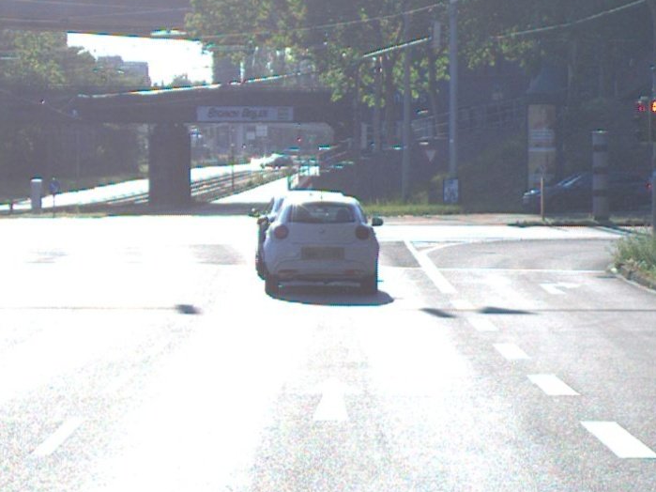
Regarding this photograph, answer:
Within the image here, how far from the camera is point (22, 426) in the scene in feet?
68.3

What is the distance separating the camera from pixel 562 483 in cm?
1707

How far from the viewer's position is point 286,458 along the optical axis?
18402 millimetres

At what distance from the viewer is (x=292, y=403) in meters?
22.9

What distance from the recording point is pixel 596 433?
2036cm

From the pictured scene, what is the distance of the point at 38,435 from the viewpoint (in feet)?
65.2

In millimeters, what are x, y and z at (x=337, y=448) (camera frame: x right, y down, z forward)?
(59, 1192, 19063)

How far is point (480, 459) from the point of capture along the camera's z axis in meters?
18.5

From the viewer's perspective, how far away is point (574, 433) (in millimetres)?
20342

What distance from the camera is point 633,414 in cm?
2220
